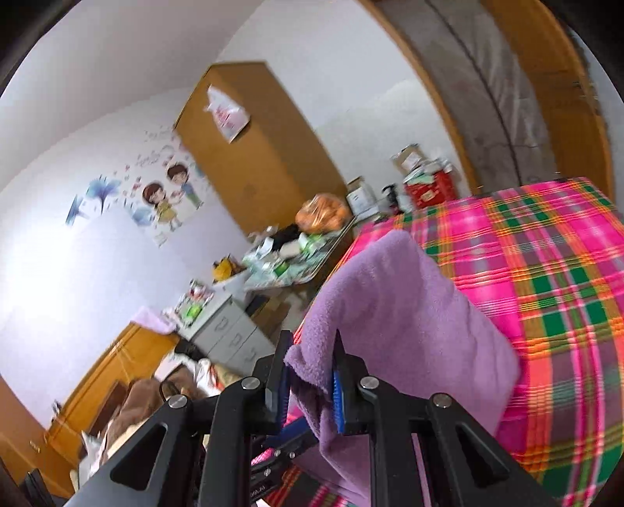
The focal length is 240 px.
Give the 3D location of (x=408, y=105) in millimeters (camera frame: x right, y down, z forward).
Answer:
(666, -1126, 1204)

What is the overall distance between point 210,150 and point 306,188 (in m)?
0.878

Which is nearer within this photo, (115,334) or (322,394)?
(322,394)

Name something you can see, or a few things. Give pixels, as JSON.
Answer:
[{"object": "bed", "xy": [562, 273]}, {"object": "cloth", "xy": [406, 312]}]

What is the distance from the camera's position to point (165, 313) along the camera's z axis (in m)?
1.408

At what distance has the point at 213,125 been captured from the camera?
1.406 metres

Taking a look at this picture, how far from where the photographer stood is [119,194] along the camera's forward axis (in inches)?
52.43

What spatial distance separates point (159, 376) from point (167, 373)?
91mm

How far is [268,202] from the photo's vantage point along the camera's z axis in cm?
167.2

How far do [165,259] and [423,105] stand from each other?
2.148m

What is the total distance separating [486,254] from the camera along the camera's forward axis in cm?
34.4

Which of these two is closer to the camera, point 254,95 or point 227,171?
point 254,95

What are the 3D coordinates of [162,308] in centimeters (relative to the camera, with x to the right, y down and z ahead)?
(-108.3, 25.3, 151.0)

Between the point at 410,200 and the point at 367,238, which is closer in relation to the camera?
the point at 367,238

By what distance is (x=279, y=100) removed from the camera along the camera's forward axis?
56.97 inches

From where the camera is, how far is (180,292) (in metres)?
1.636

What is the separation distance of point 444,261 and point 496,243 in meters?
0.118

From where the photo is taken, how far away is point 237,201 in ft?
6.039
